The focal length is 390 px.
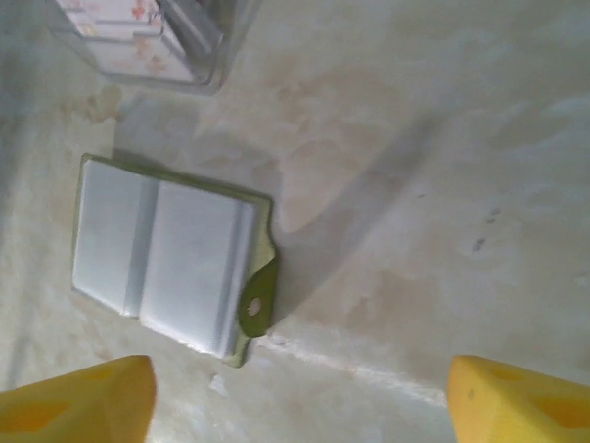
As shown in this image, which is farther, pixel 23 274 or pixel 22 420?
pixel 23 274

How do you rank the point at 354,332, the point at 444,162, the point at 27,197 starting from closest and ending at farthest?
the point at 444,162
the point at 354,332
the point at 27,197

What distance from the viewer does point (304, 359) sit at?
0.697 feet

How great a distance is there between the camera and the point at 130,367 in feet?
0.271

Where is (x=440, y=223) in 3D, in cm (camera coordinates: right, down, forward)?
(6.7, 0.1, 17.7)

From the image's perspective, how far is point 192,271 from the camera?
0.798 ft

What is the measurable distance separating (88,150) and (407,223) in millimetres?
248

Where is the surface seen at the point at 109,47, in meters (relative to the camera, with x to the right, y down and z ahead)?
(-0.115, -0.107, 0.239)

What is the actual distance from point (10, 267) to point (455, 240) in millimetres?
386

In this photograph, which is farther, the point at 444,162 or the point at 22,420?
the point at 444,162

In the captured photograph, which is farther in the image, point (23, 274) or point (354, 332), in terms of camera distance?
point (23, 274)

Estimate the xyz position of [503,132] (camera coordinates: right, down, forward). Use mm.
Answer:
(89, -38, 164)

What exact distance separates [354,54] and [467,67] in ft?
0.180

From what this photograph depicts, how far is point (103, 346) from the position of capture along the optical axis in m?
0.296

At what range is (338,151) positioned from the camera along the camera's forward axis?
200mm

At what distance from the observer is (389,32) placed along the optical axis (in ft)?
0.609

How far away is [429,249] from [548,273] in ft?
0.160

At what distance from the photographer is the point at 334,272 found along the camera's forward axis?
0.665 ft

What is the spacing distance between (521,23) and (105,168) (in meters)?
0.254

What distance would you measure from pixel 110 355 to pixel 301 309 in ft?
0.573

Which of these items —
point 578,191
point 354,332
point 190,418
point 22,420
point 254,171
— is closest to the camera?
point 22,420

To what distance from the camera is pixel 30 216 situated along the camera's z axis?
33.9cm

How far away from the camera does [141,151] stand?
0.885ft
